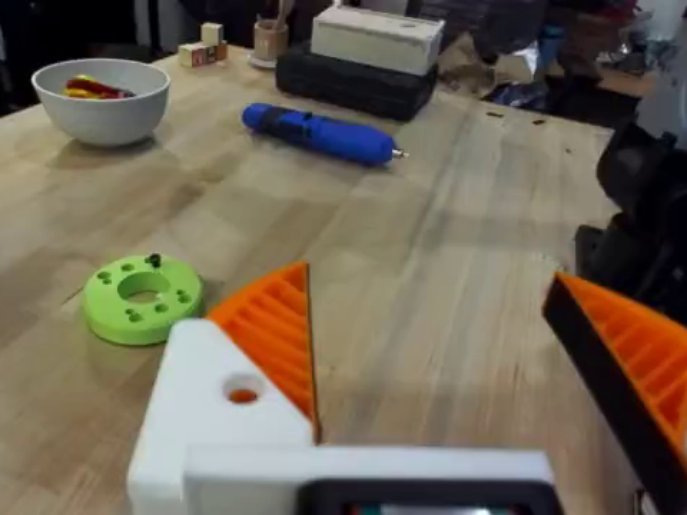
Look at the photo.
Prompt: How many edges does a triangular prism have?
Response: Nine edges

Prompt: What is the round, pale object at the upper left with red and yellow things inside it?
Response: It is a bowl.

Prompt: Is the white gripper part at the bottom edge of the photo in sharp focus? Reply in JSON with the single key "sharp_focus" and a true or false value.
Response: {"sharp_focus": false}

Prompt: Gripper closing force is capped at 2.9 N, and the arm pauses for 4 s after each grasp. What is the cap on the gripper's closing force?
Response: The closing force is capped at 2.9 N.

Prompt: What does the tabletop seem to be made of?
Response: The tabletop seems to be made of light-coloured wood.

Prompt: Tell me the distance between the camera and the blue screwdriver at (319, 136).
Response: 649 mm

